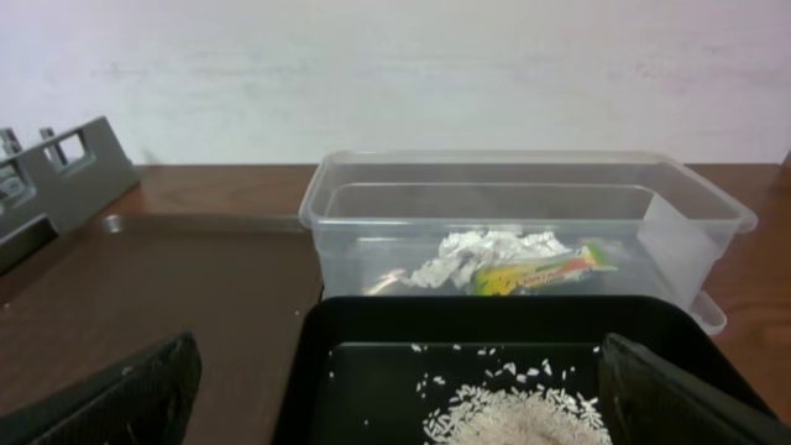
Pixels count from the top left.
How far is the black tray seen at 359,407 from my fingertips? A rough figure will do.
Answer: Close to 19 centimeters.
